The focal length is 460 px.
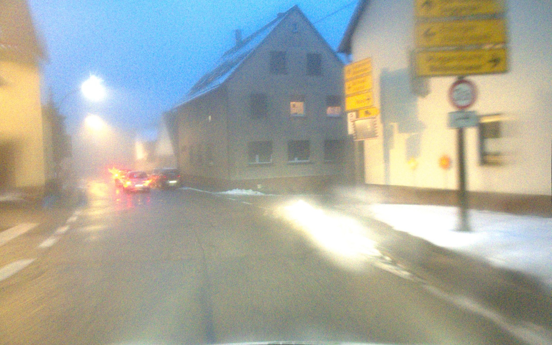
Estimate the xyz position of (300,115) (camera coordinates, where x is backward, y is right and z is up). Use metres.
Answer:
(-32.07, 1.39, 3.58)

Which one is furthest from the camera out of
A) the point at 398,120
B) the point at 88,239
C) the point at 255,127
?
the point at 255,127

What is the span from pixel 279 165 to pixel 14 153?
1605 centimetres

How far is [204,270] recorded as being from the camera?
7.22 m

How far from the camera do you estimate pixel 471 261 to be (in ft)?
24.6

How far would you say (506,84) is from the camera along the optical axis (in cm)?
1224

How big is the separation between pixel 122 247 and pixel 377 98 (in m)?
10.8

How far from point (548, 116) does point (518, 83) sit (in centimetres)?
116

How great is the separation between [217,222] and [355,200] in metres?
6.47

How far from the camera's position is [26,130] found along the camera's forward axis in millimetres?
19973

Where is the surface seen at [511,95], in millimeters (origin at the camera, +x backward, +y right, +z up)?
(-12142, 6027, 1854)

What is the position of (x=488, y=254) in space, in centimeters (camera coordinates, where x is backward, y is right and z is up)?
(-769, 344, -134)

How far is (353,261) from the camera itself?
7.86m

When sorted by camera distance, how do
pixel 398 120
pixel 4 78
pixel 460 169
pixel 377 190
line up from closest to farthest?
pixel 460 169, pixel 398 120, pixel 377 190, pixel 4 78

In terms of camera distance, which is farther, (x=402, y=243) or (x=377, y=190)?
(x=377, y=190)

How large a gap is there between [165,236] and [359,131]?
7534 millimetres

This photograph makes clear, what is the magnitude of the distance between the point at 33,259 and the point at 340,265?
543 cm

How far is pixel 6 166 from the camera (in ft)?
64.8

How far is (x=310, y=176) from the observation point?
1266 inches

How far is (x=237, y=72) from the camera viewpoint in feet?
97.9

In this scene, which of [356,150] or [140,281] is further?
[356,150]

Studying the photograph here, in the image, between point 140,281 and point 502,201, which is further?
point 502,201

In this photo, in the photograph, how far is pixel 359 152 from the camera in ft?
53.3
